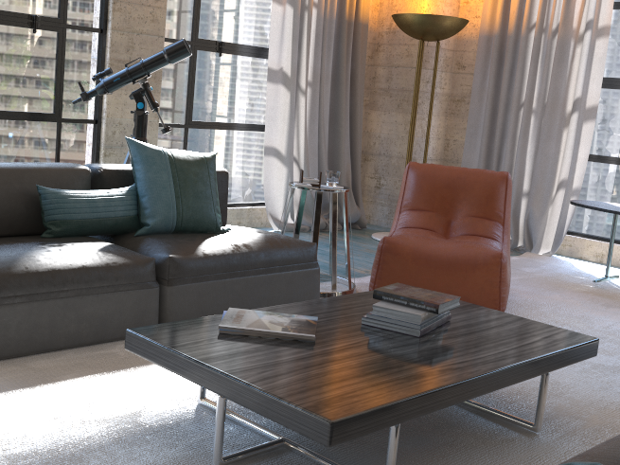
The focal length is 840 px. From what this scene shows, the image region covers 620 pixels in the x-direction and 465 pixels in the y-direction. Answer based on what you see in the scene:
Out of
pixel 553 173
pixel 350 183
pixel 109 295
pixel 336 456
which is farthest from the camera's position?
pixel 350 183

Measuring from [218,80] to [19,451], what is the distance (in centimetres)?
446

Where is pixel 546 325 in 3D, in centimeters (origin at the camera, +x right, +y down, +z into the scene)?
(92, 36, 331)

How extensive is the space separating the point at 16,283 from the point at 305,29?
4.14m

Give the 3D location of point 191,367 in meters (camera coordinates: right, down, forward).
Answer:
(-0.35, 0.40, 2.47)

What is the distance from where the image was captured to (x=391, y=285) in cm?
319

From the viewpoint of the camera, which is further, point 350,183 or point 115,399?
point 350,183

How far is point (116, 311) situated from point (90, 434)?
3.21 feet

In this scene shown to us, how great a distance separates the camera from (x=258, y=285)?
162 inches

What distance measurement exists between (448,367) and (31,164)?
224 cm

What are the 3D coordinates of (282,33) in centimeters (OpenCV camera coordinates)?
(-22, -159, 667)

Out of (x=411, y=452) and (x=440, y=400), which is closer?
(x=440, y=400)

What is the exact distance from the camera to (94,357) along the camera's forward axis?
334 centimetres

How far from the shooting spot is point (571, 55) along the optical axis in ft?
22.1

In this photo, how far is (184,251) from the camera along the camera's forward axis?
3829 millimetres

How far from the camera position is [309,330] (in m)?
2.81

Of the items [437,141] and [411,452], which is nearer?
[411,452]

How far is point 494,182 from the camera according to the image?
5.26 meters

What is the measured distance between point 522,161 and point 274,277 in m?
3.49

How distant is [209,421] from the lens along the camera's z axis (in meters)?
2.81

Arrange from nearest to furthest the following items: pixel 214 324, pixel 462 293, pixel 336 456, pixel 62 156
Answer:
pixel 336 456 < pixel 214 324 < pixel 462 293 < pixel 62 156

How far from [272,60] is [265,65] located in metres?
0.23

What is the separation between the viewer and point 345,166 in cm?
726
